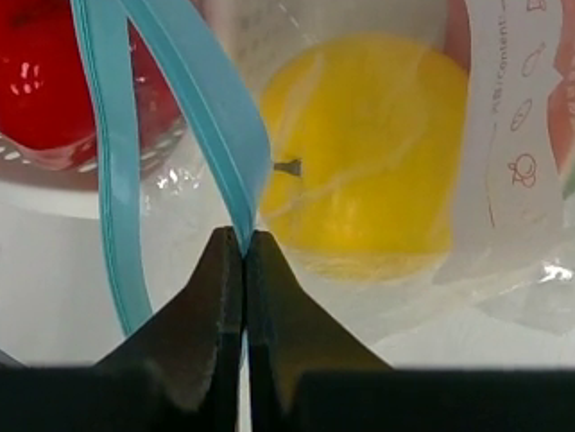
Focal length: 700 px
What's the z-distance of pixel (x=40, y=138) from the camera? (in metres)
approximately 0.215m
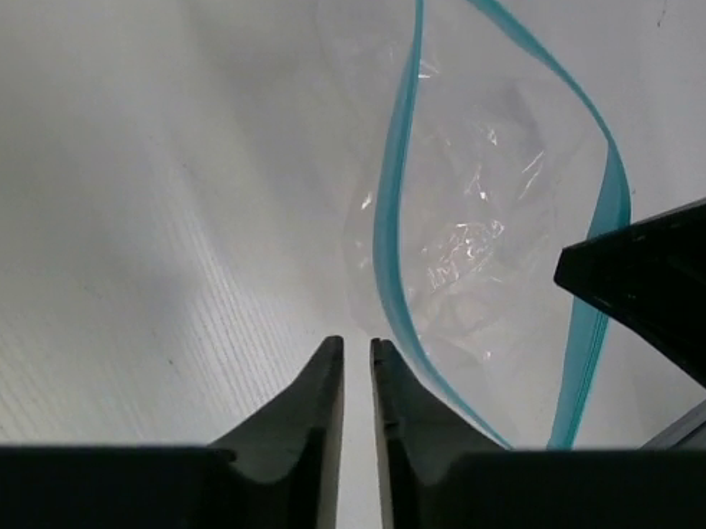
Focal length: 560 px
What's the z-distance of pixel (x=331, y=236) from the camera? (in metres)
approximately 0.308m
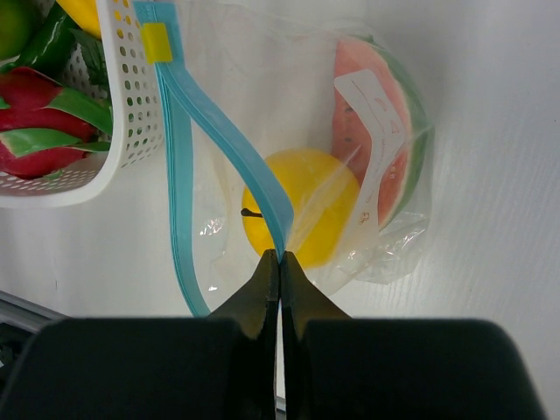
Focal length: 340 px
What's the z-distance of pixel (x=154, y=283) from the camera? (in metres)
approximately 0.383m
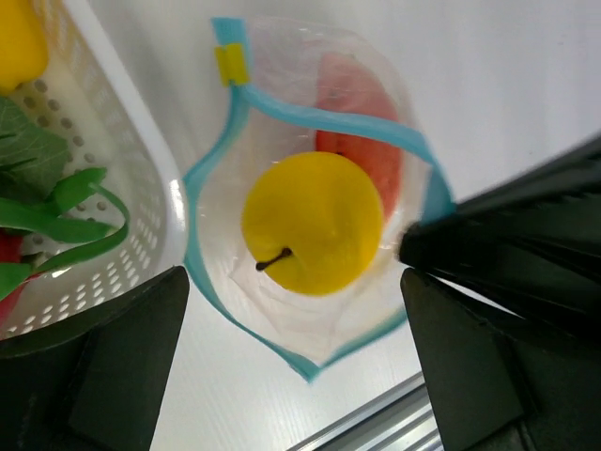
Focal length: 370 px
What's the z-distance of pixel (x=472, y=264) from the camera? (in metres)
approximately 0.128m
